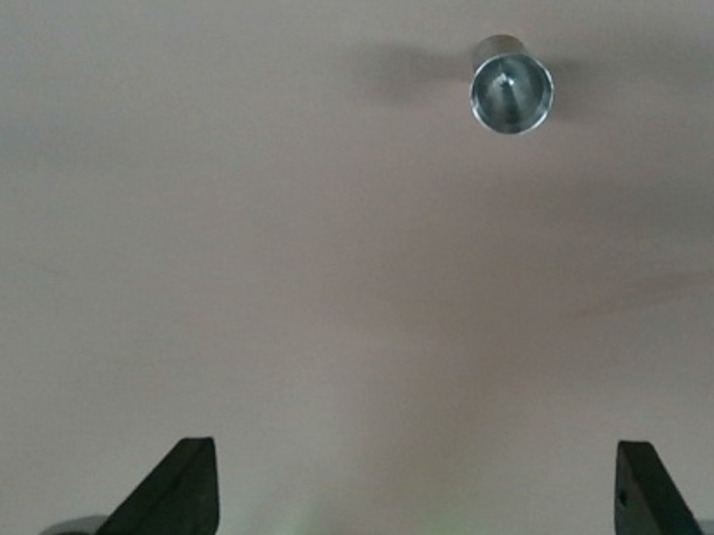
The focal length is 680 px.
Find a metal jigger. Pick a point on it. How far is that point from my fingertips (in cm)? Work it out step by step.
Where the fingertips would meet: at (416, 480), depth ≈ 16.4 cm
Metal jigger: at (513, 86), depth ≈ 39.8 cm
Ahead = object depth − fingertip depth = 39.8 − 16.4 = 23.4 cm
Right of the fingertips ≈ 4.3 cm
Down from the fingertips ≈ -14.3 cm
Straight-line distance = √(ahead² + right² + down²) = √(23.4² + 4.3² + (-14.3)²) = 27.8 cm
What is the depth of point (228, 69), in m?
0.494
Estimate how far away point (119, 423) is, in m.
0.609
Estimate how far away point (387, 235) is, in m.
0.543
